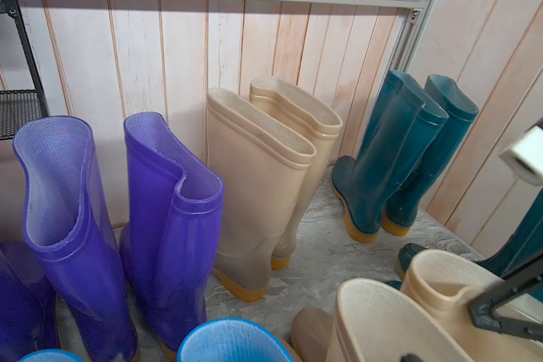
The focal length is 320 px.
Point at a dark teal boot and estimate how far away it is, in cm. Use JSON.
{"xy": [409, 117], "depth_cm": 47.4}
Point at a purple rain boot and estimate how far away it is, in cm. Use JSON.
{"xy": [170, 233], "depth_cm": 27.2}
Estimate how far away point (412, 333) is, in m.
0.203
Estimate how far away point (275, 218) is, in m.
0.374
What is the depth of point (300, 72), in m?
0.634
